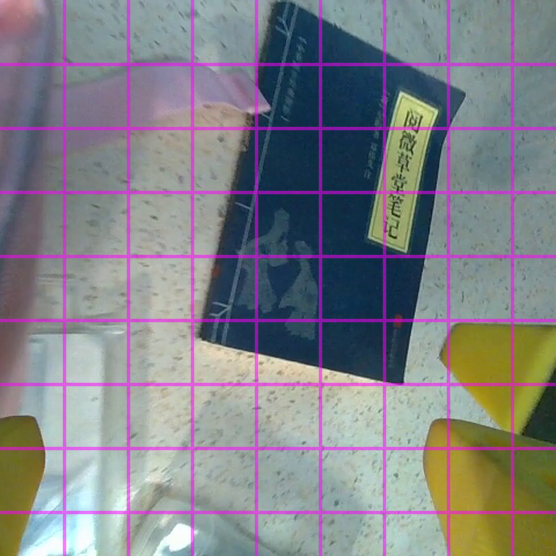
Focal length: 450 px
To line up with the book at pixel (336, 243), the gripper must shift right.
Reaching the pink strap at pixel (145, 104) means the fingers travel 4.0 cm left, 5.0 cm up and 14.7 cm forward.
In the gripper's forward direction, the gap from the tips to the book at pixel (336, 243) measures 16.0 cm.
